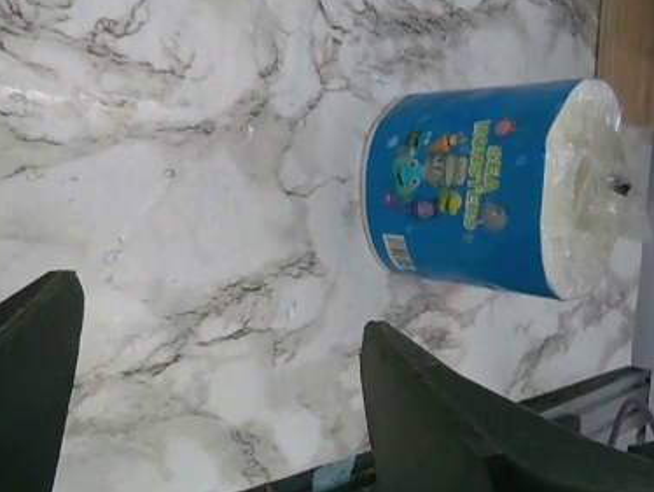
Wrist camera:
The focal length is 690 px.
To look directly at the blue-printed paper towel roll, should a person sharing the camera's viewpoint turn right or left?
right
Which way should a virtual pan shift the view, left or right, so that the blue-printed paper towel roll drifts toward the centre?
right
